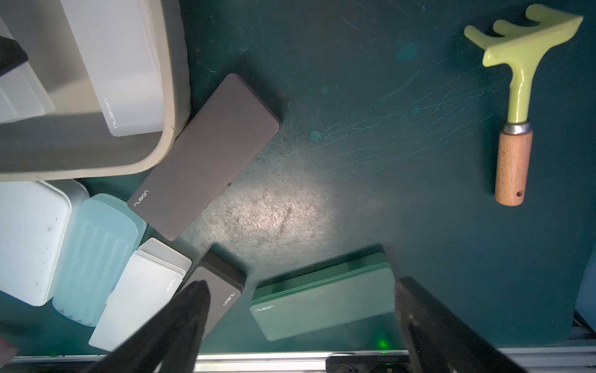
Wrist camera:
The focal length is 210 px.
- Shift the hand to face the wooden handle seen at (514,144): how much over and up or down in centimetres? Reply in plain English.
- 21.3 cm right and 2.4 cm up to line up with the wooden handle.
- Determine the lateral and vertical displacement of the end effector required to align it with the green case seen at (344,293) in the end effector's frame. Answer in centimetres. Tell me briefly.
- Move the gripper 6.1 cm right and 16.0 cm down.
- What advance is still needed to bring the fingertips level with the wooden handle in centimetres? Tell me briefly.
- 13.8 cm or so.
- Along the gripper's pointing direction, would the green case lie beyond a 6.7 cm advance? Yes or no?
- yes
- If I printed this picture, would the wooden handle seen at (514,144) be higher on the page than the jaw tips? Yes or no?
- Yes.
